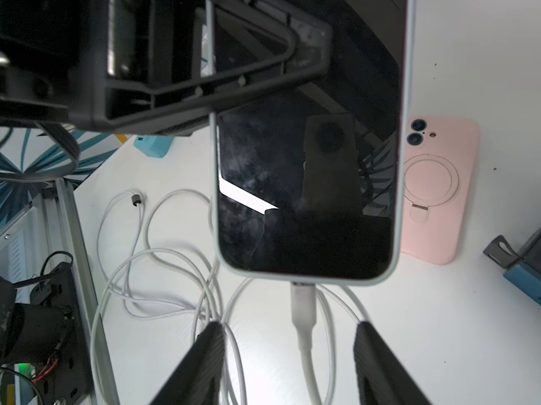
How big is the sideways gap from the hand to the pink-cased phone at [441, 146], and which way, in m? Tell me briefly.
Answer: Should be 0.166 m to the right.
fingertips to the pink-cased phone, forward component along the gripper's axis only, in m? Tell me briefly.
Answer: Something like 0.226 m.
